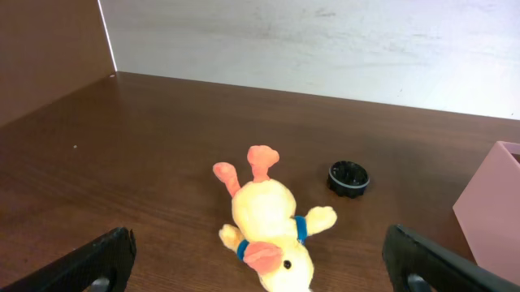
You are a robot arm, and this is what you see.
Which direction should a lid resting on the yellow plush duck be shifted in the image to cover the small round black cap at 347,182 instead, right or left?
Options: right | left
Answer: right
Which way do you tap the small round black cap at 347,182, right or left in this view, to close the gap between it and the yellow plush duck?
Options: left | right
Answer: left
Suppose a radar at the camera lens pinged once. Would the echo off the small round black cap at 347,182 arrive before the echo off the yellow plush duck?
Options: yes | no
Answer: no
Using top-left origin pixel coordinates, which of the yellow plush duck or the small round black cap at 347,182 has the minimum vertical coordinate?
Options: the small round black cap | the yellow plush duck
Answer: the small round black cap
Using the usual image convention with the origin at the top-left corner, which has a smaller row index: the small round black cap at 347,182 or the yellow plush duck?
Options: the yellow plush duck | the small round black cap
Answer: the small round black cap
